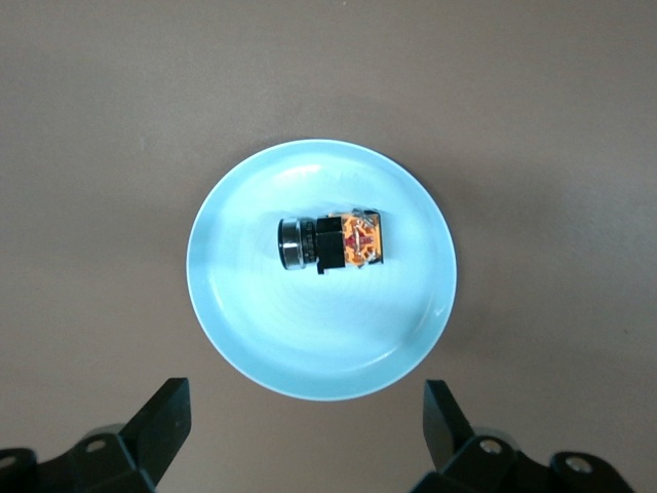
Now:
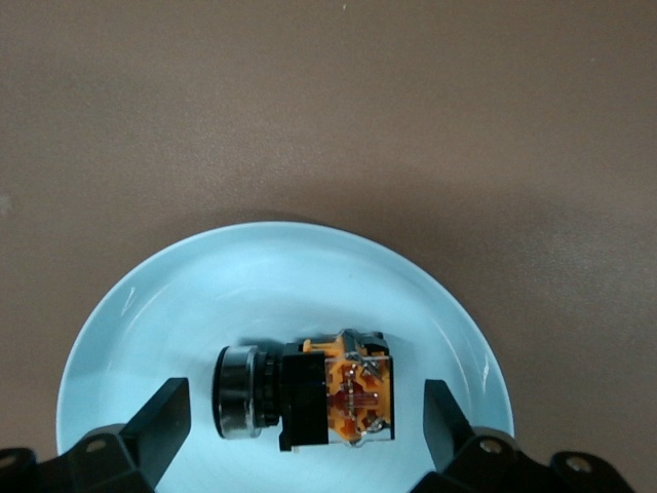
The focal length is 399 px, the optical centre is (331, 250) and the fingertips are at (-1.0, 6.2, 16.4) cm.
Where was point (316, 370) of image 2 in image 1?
[336, 225]
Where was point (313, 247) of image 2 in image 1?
[332, 155]
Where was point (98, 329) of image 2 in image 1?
[206, 215]
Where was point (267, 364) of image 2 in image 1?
[308, 225]
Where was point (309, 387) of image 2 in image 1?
[332, 235]
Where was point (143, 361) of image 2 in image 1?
[232, 234]
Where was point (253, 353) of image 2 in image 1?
[299, 221]
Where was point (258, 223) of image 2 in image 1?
[299, 141]
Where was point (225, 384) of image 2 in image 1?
[285, 237]
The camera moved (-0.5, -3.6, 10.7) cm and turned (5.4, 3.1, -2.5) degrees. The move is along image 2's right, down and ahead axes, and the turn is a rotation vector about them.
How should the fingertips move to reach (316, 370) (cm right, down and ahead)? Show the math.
In image 1: (336, 225)
Lens distortion: small
Without the rotation = (336, 225) rotated by (-5.4, -3.1, 2.5) degrees = (315, 262)
Shift in y = 262 − 370 = -108 px
Pixels from centre = 262 − 250 = 12 px
Depth = (focal length × move down − pixels from centre × move ahead) ÷ shift = (399 × (-3.6) − 12 × 10.7) ÷ (-108) = (-1436.4 − 128.4) ÷ (-108) = -1564.8 ÷ (-108) = 14.5 cm
Right of the camera = (x − centre x) × depth ÷ focal length = (316 − 331) × 14.5 ÷ 399 = -0.5 cm
Down from the camera = (y − centre y) × depth ÷ focal length = (370 − 250) × 14.5 ÷ 399 = 4.4 cm
From the fingertips = (right, down, depth) − fingertips = (-0.5, 4.4, 14.5) − (-1.0, 6.2, 16.4) = (0.5, -1.8, -1.9) cm
Would the fingertips close on that exact spot? no
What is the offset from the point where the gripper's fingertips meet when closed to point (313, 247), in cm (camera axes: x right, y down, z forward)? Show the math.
In image 1: (332, 155)
Lens distortion: small
Without the rotation = (332, 155) rotated by (-5.4, -3.1, 2.5) degrees = (314, 194)
Shift in y = 194 − 247 = -53 px
Pixels from centre = 194 − 250 = -56 px
Depth = (focal length × move down − pixels from centre × move ahead) ÷ shift = (399 × (-3.6) − (-56) × 10.7) ÷ (-53) = (-1436.4 − (-599.2)) ÷ (-53) = -837.2 ÷ (-53) = 15.8 cm
Right of the camera = (x − centre x) × depth ÷ focal length = (313 − 331) × 15.8 ÷ 399 = -0.7 cm
Down from the camera = (y − centre y) × depth ÷ focal length = (247 − 250) × 15.8 ÷ 399 = -0.1 cm
From the fingertips = (right, down, depth) − fingertips = (-0.7, -0.1, 15.8) − (-1.0, 6.2, 16.4) = (0.3, -6.3, -0.6) cm
Would the fingertips close on that exact spot? no
